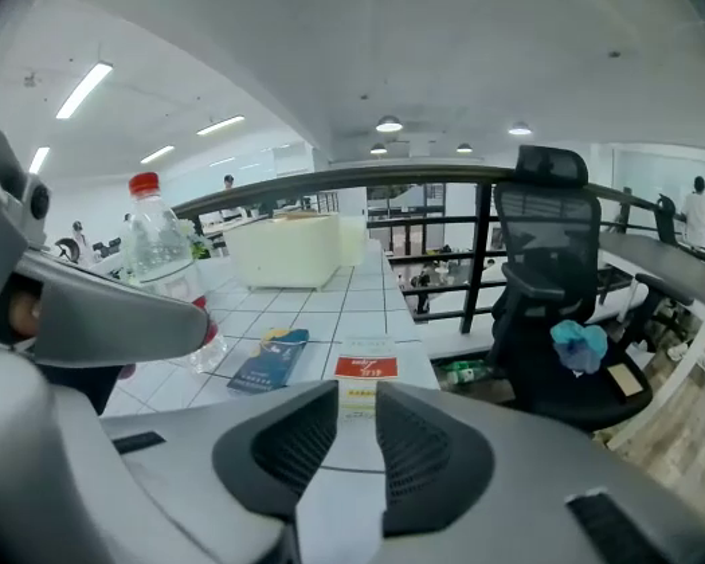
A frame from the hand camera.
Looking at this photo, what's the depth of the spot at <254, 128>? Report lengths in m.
3.522 m
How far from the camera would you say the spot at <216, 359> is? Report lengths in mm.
212 mm
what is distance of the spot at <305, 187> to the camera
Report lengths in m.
0.735 m
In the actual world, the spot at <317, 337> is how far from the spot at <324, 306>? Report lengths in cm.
7.6 cm
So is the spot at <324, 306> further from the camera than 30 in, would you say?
no
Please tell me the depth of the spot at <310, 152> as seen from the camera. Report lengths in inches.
157.7 in
